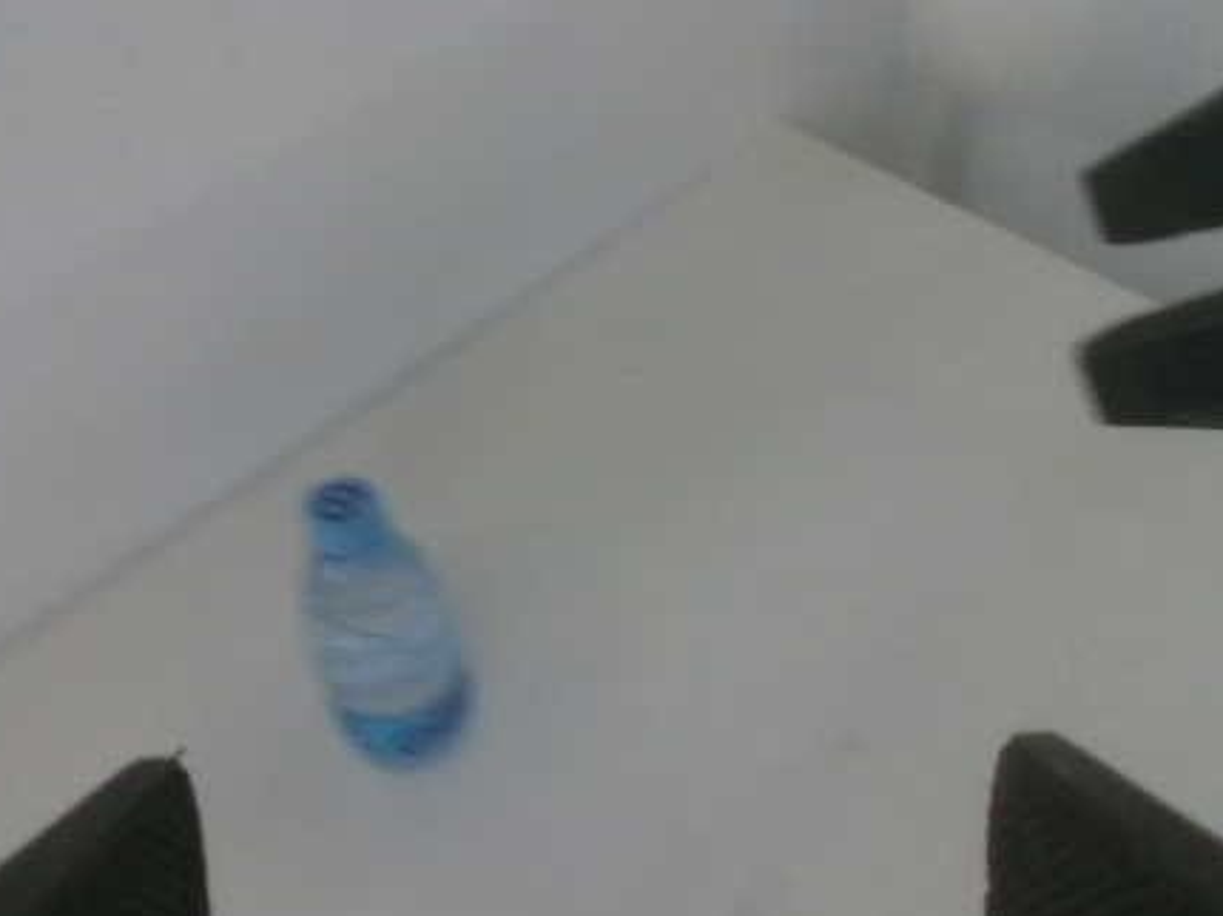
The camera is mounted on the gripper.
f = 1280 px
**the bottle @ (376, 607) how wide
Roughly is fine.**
Approx. 6cm

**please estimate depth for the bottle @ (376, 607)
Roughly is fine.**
Approx. 51cm

